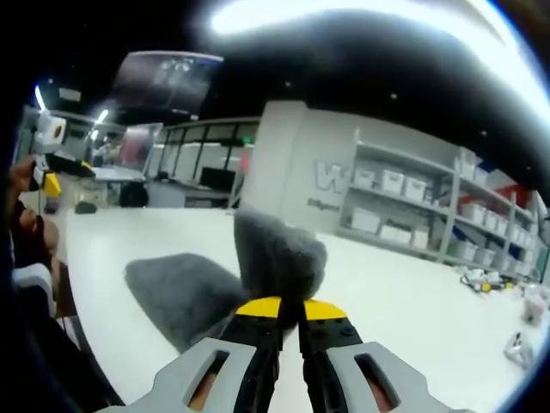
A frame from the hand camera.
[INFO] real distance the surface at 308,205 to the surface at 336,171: 0.7 m
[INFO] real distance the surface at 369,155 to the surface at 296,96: 1.7 m
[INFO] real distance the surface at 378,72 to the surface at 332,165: 1.7 m
